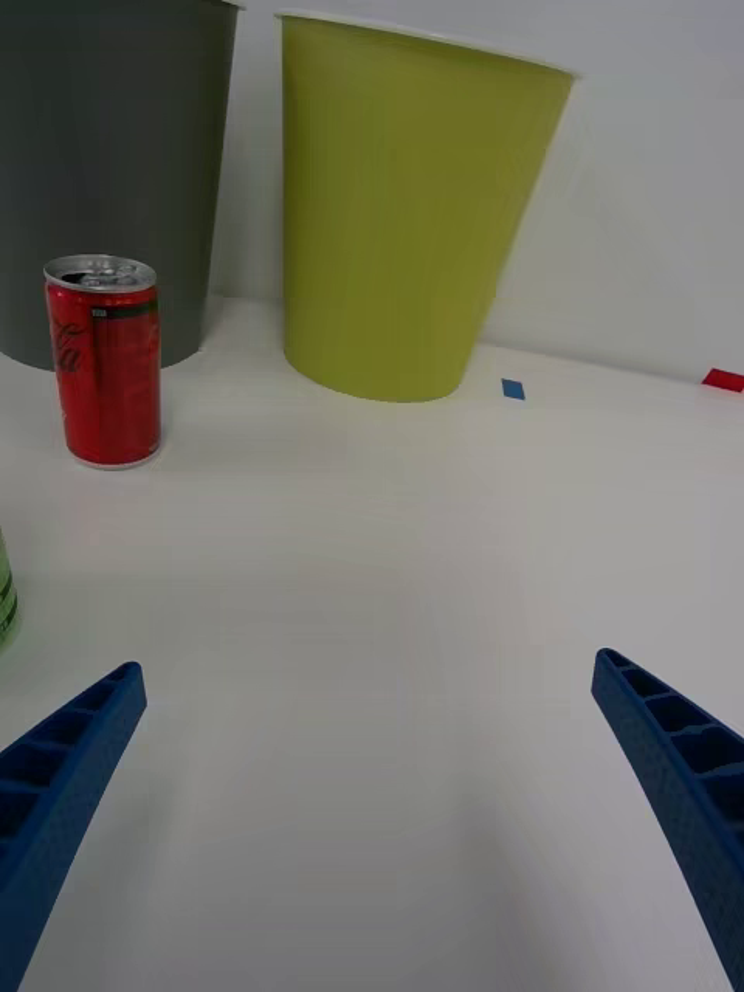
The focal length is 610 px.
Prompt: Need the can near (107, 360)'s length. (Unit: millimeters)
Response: Roughly 112 mm.

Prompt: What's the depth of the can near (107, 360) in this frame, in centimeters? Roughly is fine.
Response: Roughly 30 cm.

